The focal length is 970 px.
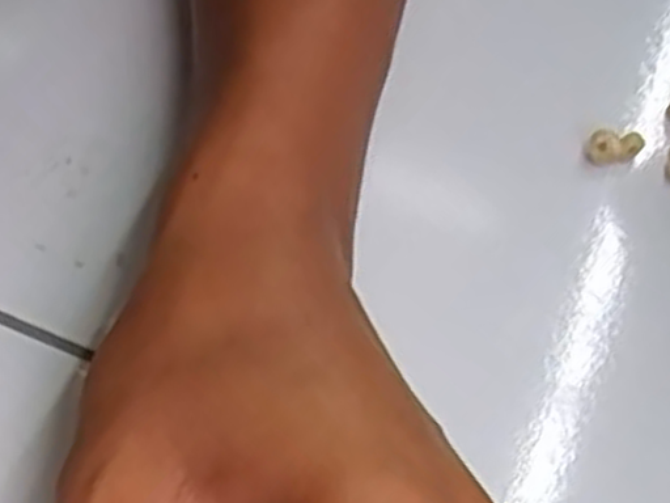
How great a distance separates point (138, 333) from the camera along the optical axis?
20.6cm

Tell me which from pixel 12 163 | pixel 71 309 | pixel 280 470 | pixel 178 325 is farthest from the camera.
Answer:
pixel 12 163

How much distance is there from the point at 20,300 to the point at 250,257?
9.6cm

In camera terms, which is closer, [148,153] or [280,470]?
[280,470]

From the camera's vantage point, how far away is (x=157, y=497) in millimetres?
187

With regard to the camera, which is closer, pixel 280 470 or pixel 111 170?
pixel 280 470

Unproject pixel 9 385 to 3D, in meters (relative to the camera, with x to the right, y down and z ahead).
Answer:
(-0.090, 0.037, 0.259)

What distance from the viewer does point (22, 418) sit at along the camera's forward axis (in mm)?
254

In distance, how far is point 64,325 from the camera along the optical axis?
0.890 ft

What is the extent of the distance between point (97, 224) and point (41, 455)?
75mm

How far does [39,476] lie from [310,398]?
0.320ft

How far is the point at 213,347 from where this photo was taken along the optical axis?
19.6cm

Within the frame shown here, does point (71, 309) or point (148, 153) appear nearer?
point (71, 309)

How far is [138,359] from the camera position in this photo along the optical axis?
0.201 metres

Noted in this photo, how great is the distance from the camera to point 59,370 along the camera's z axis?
263 millimetres

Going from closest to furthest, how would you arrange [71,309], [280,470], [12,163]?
[280,470] < [71,309] < [12,163]

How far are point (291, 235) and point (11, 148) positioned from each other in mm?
126

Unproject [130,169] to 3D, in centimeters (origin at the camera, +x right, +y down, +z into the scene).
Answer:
(-6.4, -2.6, 29.9)

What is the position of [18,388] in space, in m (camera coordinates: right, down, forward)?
(-0.087, 0.038, 0.259)

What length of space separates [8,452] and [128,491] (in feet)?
0.251

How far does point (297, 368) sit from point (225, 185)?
0.055m

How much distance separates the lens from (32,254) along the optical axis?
0.929 feet

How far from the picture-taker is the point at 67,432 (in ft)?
0.829
